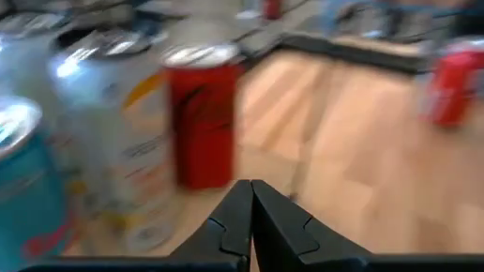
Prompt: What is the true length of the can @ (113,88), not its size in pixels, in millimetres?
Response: 155 millimetres

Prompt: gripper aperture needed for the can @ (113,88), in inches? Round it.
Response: 2 inches

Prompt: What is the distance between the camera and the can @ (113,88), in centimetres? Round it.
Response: 15 centimetres

